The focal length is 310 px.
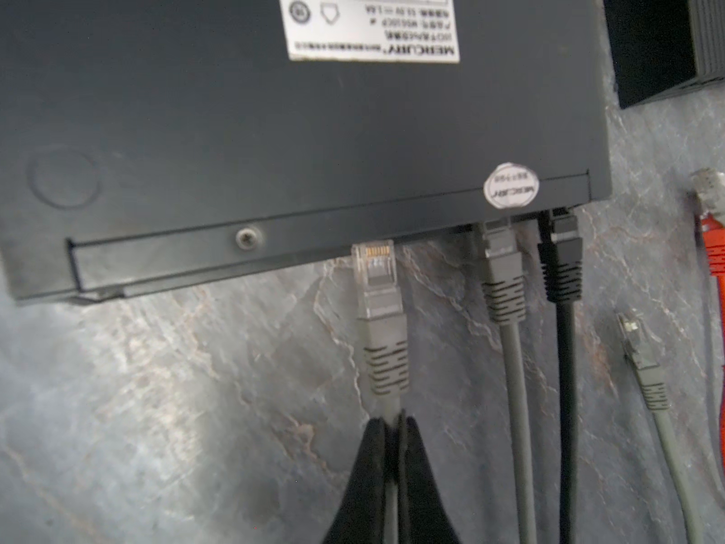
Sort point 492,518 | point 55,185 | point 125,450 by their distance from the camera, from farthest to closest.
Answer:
point 492,518 → point 125,450 → point 55,185

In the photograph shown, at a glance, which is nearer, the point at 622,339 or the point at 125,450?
the point at 125,450

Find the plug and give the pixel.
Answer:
(374, 269)

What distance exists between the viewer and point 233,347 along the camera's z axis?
3.78 inches

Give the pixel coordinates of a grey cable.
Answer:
(384, 376)

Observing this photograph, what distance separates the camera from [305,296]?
100 mm

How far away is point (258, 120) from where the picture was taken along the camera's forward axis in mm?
75

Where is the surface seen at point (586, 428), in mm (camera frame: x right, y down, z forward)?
(103, 67, 134)

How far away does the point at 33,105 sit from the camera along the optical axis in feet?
0.215

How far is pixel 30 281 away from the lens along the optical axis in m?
0.066

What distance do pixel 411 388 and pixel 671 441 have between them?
0.131 meters

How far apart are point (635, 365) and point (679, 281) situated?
56 mm

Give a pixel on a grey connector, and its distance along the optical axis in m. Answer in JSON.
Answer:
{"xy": [504, 269], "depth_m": 0.097}

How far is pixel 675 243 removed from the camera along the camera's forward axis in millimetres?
142

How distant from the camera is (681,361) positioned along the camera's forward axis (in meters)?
0.148

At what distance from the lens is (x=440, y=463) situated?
0.381ft

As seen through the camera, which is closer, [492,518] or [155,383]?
[155,383]

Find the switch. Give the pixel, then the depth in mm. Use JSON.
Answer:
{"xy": [278, 132], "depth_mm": 76}

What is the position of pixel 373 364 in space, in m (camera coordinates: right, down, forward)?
(0.003, 0.024, 0.087)

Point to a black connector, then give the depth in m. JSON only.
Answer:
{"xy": [560, 263], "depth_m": 0.104}

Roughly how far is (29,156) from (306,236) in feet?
0.180

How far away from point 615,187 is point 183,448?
19.0 cm
